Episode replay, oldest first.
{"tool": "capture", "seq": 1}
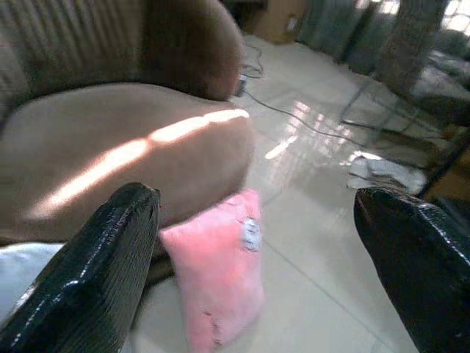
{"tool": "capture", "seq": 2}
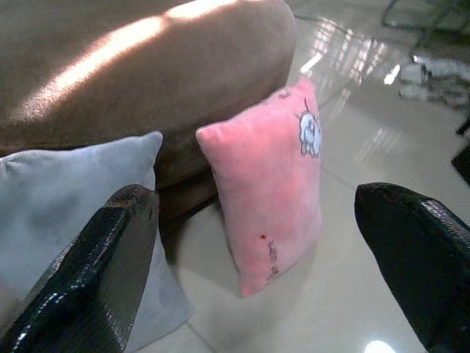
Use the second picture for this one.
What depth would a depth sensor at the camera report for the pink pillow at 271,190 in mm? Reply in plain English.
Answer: The pink pillow at 271,190 sits 501 mm from the camera.
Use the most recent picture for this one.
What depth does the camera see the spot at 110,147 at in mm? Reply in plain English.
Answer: The distance between the lens and the spot at 110,147 is 362 mm.
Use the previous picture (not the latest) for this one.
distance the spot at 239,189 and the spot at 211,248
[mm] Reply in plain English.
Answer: The actual distance between the spot at 239,189 and the spot at 211,248 is close to 237 mm.
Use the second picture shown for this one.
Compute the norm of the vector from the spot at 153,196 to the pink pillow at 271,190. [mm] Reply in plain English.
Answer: Going straight from the spot at 153,196 to the pink pillow at 271,190 covers 413 mm.
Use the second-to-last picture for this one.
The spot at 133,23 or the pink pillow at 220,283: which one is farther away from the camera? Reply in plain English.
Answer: Of the spot at 133,23 and the pink pillow at 220,283, the one sitting further away is the spot at 133,23.
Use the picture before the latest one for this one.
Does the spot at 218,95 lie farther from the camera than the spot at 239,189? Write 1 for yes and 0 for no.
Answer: 1
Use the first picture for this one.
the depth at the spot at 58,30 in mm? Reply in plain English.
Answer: Looking through the camera, the spot at 58,30 is about 740 mm away.
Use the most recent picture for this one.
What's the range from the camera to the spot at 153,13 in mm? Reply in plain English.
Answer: The distance between the camera and the spot at 153,13 comes out to 489 mm.
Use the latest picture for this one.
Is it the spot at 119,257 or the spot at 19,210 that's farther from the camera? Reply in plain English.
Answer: For the spot at 119,257 versus the spot at 19,210, the deeper object is the spot at 19,210.
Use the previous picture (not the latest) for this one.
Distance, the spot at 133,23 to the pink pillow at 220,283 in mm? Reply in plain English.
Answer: The segment joining the spot at 133,23 and the pink pillow at 220,283 has a length of 744 mm.
